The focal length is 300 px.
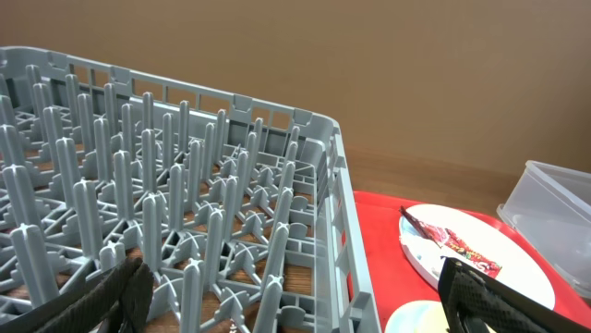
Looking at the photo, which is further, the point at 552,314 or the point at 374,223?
the point at 374,223

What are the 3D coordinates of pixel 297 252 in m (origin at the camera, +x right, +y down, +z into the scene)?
(0.002, 0.091, 0.324)

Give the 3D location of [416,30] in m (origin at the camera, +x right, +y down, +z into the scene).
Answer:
(0.220, -0.250, 0.542)

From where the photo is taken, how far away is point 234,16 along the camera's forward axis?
0.518m

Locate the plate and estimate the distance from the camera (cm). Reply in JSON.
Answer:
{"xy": [499, 241], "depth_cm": 41.6}

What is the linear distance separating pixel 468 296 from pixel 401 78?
0.570 metres

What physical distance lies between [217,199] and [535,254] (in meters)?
0.444

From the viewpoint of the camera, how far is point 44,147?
0.357 metres

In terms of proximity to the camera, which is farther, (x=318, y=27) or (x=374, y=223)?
(x=318, y=27)

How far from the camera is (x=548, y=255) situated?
438mm

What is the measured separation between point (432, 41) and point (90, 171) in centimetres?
59.0

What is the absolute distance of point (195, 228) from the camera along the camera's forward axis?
324 mm

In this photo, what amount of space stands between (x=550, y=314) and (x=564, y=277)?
1.574 feet

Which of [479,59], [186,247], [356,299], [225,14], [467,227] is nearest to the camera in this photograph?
[356,299]

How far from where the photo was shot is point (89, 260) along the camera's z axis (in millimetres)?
253

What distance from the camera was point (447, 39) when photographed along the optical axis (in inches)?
21.77

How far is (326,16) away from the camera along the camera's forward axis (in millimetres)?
525

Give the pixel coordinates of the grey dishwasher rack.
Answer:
(186, 186)

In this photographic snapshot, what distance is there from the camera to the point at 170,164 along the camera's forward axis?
1.292ft
